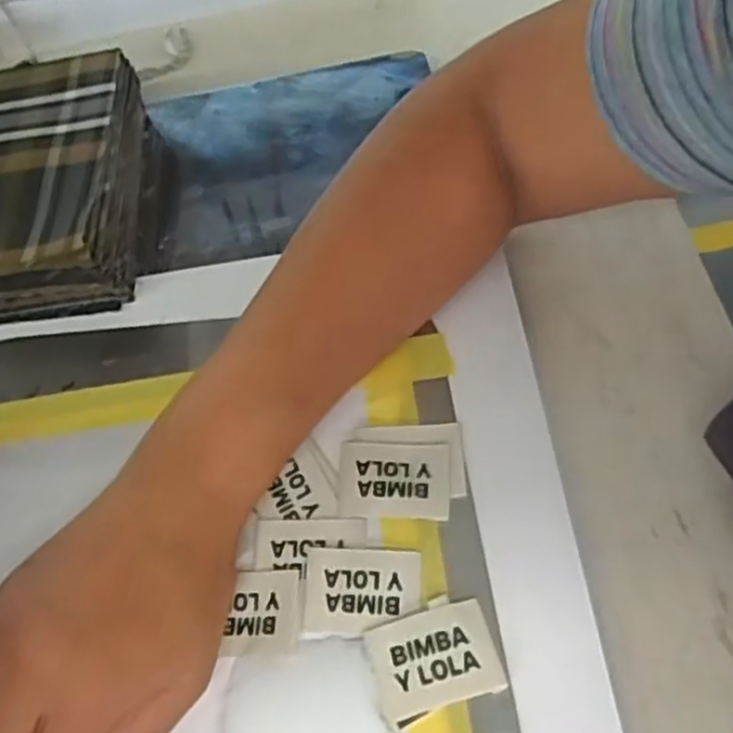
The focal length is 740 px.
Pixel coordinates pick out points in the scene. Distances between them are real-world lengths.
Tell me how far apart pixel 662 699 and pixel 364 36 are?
0.459m

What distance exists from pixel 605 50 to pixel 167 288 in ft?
0.824

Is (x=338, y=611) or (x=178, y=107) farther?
(x=178, y=107)

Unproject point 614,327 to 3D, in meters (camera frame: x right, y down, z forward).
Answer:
(0.127, -0.020, 0.378)

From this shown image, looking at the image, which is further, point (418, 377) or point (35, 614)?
point (418, 377)

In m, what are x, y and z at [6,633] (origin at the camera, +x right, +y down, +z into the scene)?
(-0.126, 0.093, 0.261)

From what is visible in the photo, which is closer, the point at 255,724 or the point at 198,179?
the point at 255,724

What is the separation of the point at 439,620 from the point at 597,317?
175mm

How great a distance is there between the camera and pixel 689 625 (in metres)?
0.308

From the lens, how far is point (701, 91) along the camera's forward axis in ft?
0.828

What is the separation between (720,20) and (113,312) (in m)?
0.311

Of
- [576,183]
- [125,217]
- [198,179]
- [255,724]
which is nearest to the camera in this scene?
[255,724]

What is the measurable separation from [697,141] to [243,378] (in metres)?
0.197

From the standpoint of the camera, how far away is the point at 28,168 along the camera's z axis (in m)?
0.387

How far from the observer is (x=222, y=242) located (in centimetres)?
41.3

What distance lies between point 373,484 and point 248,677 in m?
0.092

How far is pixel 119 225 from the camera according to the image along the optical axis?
15.61 inches

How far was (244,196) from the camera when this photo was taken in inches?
17.16

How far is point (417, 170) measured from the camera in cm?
32.8

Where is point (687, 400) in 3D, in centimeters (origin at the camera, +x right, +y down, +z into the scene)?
(15.4, 1.6, 35.6)

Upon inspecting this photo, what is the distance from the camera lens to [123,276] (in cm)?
39.4

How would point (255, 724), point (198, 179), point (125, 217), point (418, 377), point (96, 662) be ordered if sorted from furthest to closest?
1. point (198, 179)
2. point (125, 217)
3. point (418, 377)
4. point (255, 724)
5. point (96, 662)

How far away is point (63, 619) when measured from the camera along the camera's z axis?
25.9cm
